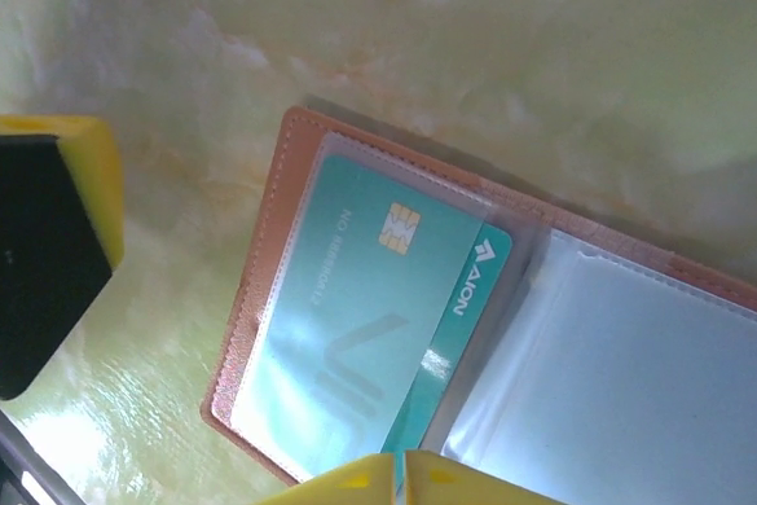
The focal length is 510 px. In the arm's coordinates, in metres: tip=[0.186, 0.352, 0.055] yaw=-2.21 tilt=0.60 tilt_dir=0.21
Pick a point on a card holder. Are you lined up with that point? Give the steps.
Card holder: at (606, 336)
Going straight down, the gripper lands at: (467, 414)
Gap right in the picture ~ 0.032 m
Gap up in the picture ~ 0.022 m
Picture right, in the arm's axes = (cos(yaw), sin(yaw)) = (cos(-2.21), sin(-2.21)) = (-0.597, -0.803)
Picture up, in the arm's axes = (-sin(yaw), cos(yaw)) = (0.803, -0.597)
Move = gap right * picture right + gap up * picture up = 0.032 * (-0.597, -0.803) + 0.022 * (0.803, -0.597) = (-0.001, -0.039) m
Goal = tip + move = (0.186, 0.352) + (-0.001, -0.039) = (0.185, 0.313) m
Distance to move = sqrt((-0.001)**2 + (-0.039)**2) = 0.039 m
Lined up (within 0.02 m)? 0.039 >= 0.02, so no
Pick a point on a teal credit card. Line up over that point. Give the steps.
Teal credit card: at (381, 257)
Going straight down, the gripper lands at: (467, 414)
Gap right in the picture ~ -0.020 m
Gap up in the picture ~ 0.040 m
Picture right, in the arm's axes = (cos(yaw), sin(yaw)) = (cos(-2.21), sin(-2.21)) = (-0.597, -0.803)
Picture up, in the arm's axes = (-sin(yaw), cos(yaw)) = (0.803, -0.597)
Move = gap right * picture right + gap up * picture up = -0.020 * (-0.597, -0.803) + 0.040 * (0.803, -0.597) = (0.044, -0.008) m
Goal = tip + move = (0.186, 0.352) + (0.044, -0.008) = (0.230, 0.344) m
Distance to move = sqrt(0.044**2 + (-0.008)**2) = 0.045 m
Already lined up (within 0.02 m)? 0.045 >= 0.02, so no
